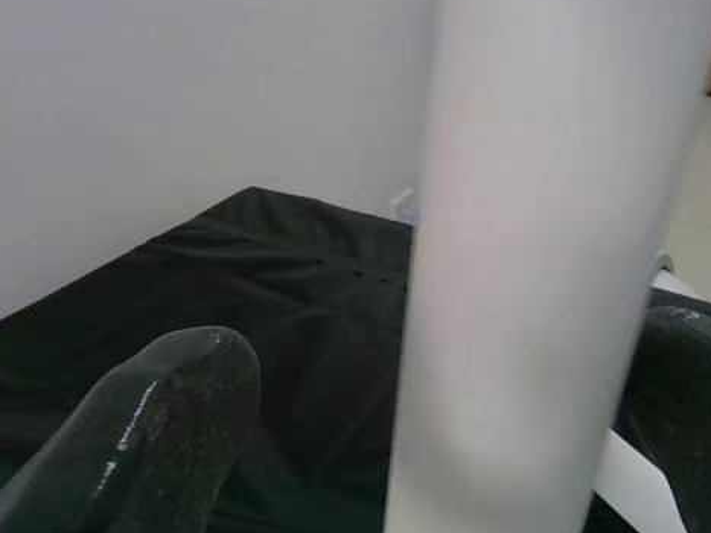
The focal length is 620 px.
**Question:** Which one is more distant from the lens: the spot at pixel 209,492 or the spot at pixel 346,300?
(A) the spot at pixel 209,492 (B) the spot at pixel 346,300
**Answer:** (B)

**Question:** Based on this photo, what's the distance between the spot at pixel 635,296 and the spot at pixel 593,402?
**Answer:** 1.6 centimeters

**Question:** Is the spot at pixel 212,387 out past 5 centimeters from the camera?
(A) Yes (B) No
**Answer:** (A)

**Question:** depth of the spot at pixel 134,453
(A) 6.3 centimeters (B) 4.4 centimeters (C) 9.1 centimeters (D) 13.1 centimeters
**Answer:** (A)

